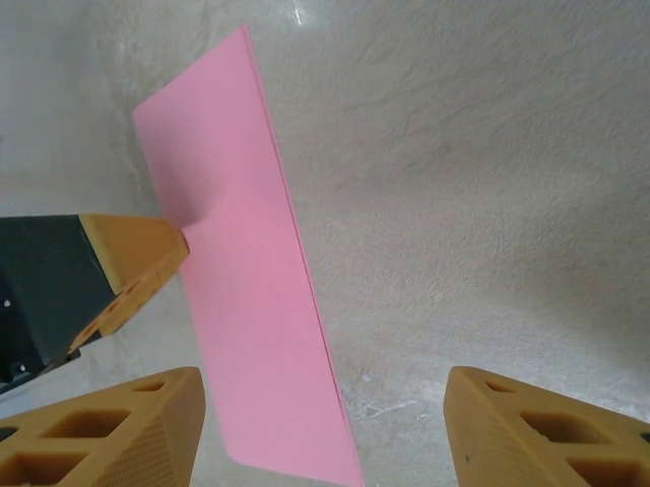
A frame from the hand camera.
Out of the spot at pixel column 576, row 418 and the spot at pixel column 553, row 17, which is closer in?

The spot at pixel column 576, row 418.

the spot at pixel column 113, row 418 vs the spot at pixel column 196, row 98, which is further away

The spot at pixel column 196, row 98.

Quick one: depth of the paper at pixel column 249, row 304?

19.2 centimetres.

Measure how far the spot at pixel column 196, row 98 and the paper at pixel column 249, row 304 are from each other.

10.0 centimetres.

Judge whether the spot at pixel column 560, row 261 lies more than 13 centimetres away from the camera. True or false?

False.

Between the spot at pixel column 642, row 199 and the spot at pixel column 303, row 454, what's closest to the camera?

The spot at pixel column 642, row 199.

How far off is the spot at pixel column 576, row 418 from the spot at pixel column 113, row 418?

8.3 centimetres.

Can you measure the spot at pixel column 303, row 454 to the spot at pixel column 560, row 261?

14.7 centimetres.

